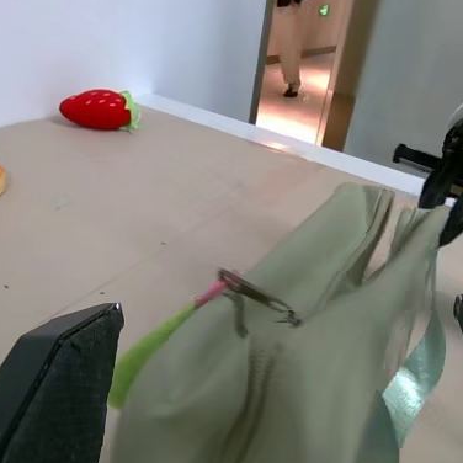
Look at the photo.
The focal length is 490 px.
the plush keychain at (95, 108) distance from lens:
719 mm
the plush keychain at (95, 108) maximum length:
117 mm
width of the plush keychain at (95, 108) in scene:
60 mm
